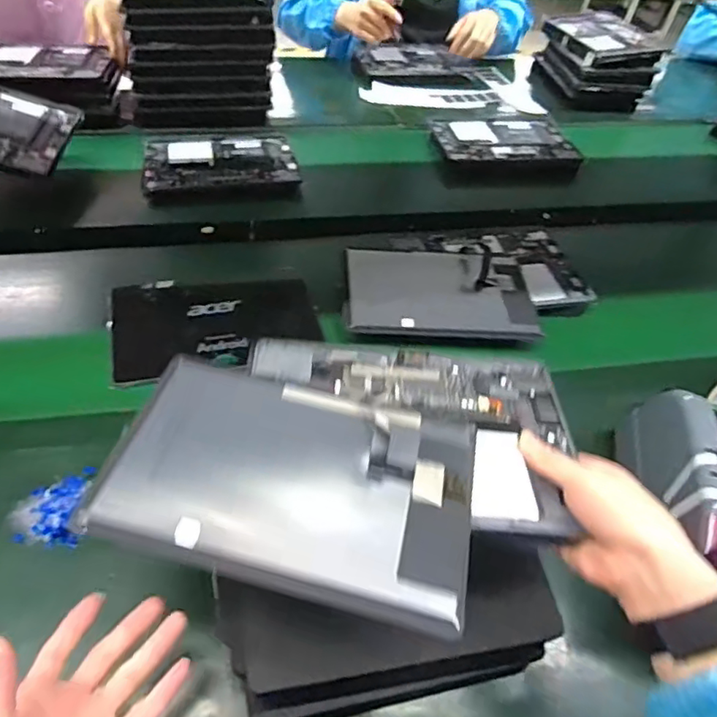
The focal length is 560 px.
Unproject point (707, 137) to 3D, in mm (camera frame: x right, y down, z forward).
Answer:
(731, -468, 1245)

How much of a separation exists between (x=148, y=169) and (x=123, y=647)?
2.539 feet

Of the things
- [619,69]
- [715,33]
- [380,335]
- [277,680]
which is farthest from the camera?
[715,33]

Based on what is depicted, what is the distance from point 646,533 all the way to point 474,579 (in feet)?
0.463

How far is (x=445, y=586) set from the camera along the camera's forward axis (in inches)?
13.57

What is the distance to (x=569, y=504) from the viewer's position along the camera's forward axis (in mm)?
400

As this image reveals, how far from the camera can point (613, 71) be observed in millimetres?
1230

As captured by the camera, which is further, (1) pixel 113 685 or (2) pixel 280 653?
(2) pixel 280 653

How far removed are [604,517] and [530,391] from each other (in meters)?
0.129

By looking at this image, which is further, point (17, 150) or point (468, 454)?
point (17, 150)

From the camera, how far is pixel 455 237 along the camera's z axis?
85.2cm

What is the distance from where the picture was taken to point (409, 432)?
0.431m

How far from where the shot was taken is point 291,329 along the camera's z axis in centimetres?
68.2

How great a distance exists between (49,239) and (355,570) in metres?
0.682

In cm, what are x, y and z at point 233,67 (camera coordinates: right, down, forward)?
(-23.4, -53.4, 101.3)

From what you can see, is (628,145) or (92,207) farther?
(628,145)

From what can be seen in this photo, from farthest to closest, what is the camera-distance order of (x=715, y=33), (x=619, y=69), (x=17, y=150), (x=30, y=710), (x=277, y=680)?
(x=715, y=33) > (x=619, y=69) > (x=17, y=150) > (x=277, y=680) > (x=30, y=710)

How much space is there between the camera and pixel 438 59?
132.9cm

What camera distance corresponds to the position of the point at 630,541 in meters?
0.368

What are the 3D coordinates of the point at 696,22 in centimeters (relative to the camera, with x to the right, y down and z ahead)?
(87.1, -87.5, 152.7)

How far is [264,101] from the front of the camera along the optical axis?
1074 millimetres

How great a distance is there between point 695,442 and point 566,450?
142mm

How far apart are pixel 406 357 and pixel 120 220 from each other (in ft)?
1.897
